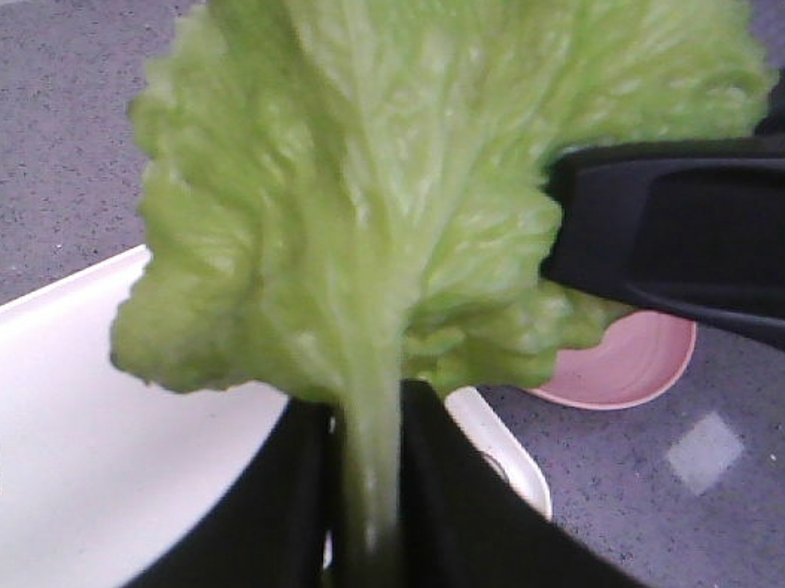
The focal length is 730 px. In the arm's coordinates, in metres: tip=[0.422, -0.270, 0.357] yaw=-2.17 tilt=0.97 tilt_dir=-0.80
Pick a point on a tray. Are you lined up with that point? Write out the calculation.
Tray: at (61, 520)
Spot straight below the gripper: (355, 430)
Gap right in the picture ≈ -0.059 m
Gap up in the picture ≈ 0.038 m, after correcting for the viewing angle (in raw pixels, the point is below the landing spot)
Picture right, in the arm's axes = (cos(yaw), sin(yaw)) = (cos(-2.17), sin(-2.17)) = (-0.564, -0.826)
Picture up, in the arm's axes = (-sin(yaw), cos(yaw)) = (0.826, -0.564)
Move = gap right × picture right + gap up × picture up = -0.059 × (-0.564, -0.826) + 0.038 × (0.826, -0.564) = (0.065, 0.027) m
Goal = tip + move = (0.422, -0.270) + (0.065, 0.027) = (0.487, -0.243) m
Distance to move = √(0.065² + 0.027²) = 0.070 m
Lined up (within 0.02 m)? 0.070 ≥ 0.02, so no
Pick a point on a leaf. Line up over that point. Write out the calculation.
Leaf: at (402, 146)
Spot straight below the gripper: (355, 430)
Gap right in the picture ≈ -0.004 m
Gap up in the picture ≈ 0.030 m
Picture right, in the arm's axes = (cos(yaw), sin(yaw)) = (cos(-2.17), sin(-2.17)) = (-0.564, -0.826)
Picture up, in the arm's axes = (-sin(yaw), cos(yaw)) = (0.826, -0.564)
Move = gap right × picture right + gap up × picture up = -0.004 × (-0.564, -0.826) + 0.030 × (0.826, -0.564) = (0.027, -0.014) m
Goal = tip + move = (0.422, -0.270) + (0.027, -0.014) = (0.449, -0.284) m
Distance to move = √(0.027² + (-0.014)²) = 0.030 m
Lined up to begin with (within 0.02 m)? 0.030 ≥ 0.02, so no
